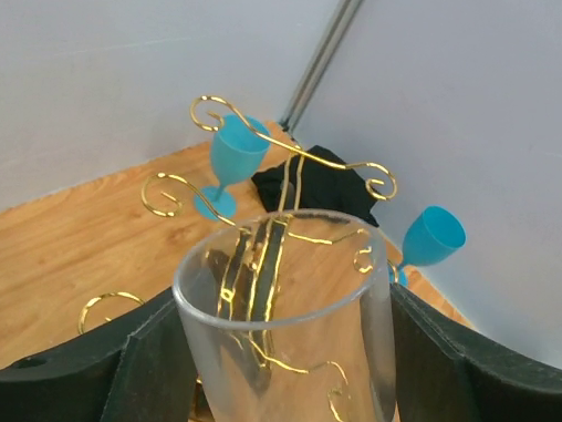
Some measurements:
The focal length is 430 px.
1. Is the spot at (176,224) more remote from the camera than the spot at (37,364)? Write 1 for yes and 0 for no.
1
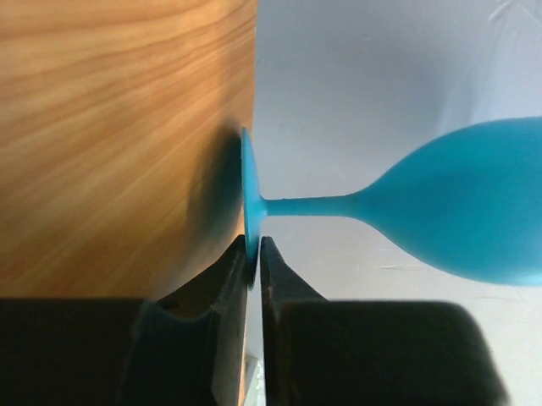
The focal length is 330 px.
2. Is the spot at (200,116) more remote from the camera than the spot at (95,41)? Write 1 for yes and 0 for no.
1
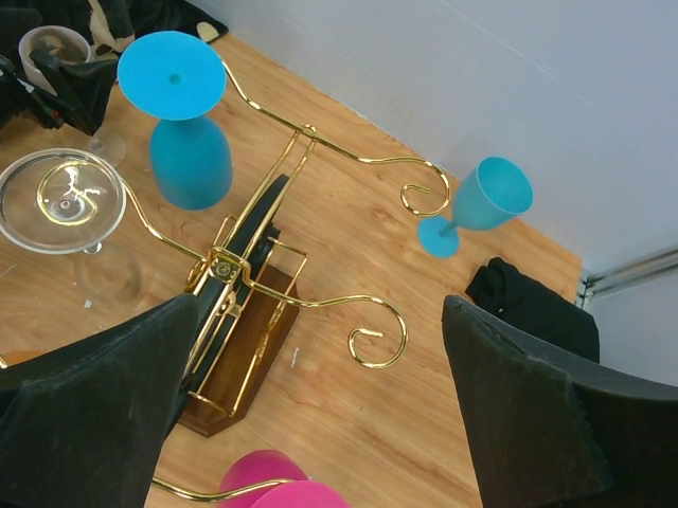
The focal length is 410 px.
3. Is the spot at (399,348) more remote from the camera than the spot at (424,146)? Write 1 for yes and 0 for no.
0
